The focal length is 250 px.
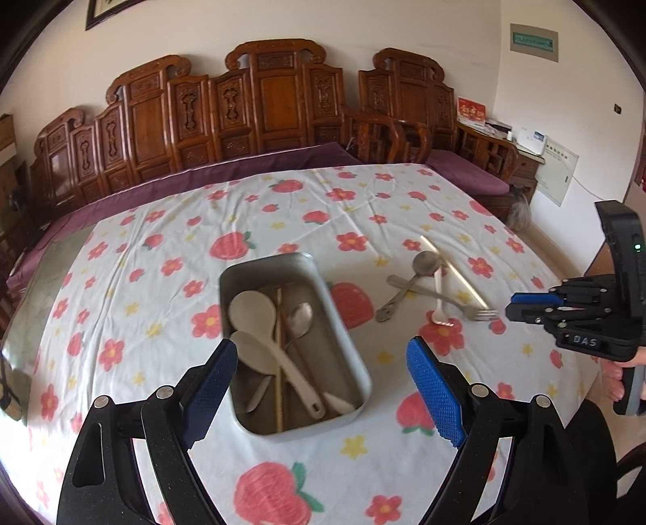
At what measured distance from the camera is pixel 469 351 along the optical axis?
272 mm

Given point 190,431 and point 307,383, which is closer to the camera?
point 190,431

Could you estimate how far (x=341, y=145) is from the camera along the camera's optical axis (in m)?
1.211

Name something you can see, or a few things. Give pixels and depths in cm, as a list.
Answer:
- pale chopstick (452, 267): 38.3 cm
- grey rectangular tray (321, 337): 29.2 cm
- metal fork (477, 313): 31.4 cm
- metal spoon (301, 317): 29.5 cm
- white plastic fork (439, 314): 31.3 cm
- purple cushion (269, 161): 102.2 cm

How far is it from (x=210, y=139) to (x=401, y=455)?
1.359 metres

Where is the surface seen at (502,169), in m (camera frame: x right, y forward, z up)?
(1.036, 1.059, 0.608)

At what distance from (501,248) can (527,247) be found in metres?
0.108

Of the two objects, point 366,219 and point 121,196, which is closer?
point 366,219

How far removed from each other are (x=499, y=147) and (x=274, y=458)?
5.302 feet

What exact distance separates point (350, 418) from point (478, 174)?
129.1 cm

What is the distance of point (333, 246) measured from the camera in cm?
41.4

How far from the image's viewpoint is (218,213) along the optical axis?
496mm

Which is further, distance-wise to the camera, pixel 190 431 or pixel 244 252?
pixel 244 252

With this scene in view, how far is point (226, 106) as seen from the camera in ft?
3.163

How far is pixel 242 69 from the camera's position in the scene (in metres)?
0.881

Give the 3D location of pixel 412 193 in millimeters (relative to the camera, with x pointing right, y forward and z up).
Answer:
(226, 576, 205)

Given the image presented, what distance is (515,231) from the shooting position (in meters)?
1.409

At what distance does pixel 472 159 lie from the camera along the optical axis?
4.031ft
